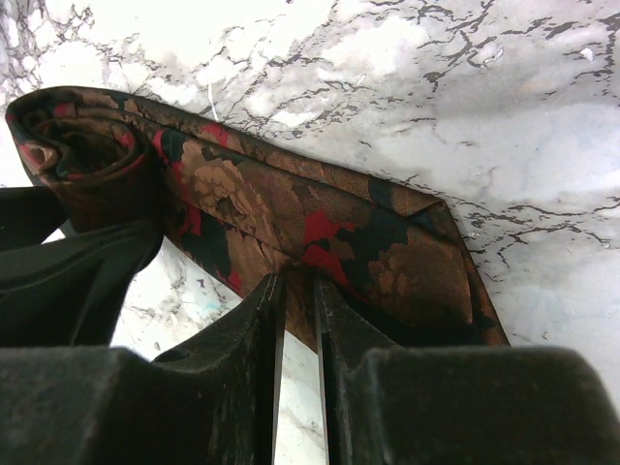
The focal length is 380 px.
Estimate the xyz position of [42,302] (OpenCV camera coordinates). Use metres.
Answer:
(-0.090, 0.022, 0.124)

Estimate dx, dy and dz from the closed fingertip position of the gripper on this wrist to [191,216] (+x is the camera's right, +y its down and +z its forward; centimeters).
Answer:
(-5.4, -2.9, 3.8)

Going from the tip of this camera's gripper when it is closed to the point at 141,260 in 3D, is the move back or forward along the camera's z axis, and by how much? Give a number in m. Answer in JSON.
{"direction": "forward", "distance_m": 0.025}

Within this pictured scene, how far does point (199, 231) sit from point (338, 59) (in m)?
0.10

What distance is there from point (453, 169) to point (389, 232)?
27mm

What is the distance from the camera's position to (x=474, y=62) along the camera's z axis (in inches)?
4.04

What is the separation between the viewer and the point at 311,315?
0.15 meters

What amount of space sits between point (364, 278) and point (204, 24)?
12.8cm

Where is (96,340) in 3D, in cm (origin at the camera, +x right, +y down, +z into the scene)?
(-8.9, 4.3, 15.5)

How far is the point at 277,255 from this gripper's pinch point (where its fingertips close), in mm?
15

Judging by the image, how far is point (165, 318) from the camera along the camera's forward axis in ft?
0.80

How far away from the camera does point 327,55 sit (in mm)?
129

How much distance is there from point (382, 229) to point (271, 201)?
4.6 cm

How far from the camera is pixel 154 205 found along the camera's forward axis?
19.3 cm

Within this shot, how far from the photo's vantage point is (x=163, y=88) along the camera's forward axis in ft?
0.62

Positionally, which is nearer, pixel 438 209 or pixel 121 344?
pixel 438 209

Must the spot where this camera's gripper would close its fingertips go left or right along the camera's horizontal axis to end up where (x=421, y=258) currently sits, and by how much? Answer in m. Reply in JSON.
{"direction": "right", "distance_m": 0.039}

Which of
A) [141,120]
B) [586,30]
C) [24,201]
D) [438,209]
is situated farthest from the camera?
[141,120]

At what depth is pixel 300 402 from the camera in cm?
18.0

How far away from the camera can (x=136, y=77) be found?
20.2 cm

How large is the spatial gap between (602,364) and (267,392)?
0.09m

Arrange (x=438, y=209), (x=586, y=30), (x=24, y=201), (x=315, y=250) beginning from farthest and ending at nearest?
1. (x=24, y=201)
2. (x=315, y=250)
3. (x=438, y=209)
4. (x=586, y=30)

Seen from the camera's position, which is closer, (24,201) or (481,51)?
(481,51)

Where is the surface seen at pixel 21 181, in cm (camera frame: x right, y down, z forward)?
(-28.0, -5.2, 36.1)

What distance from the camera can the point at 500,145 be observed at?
0.339ft

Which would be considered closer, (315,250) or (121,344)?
(315,250)

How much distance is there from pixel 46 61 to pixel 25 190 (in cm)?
16.1
